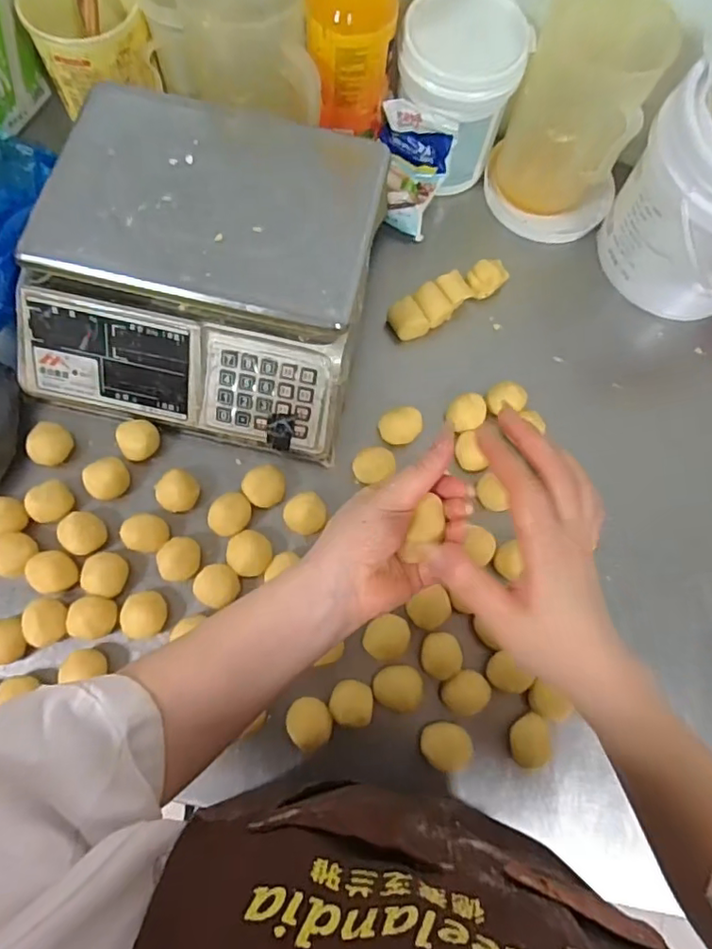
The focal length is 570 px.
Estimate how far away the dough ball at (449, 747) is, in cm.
54.1
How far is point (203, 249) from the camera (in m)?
0.537
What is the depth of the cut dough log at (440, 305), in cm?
66.5
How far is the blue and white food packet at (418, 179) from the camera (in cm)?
66.1
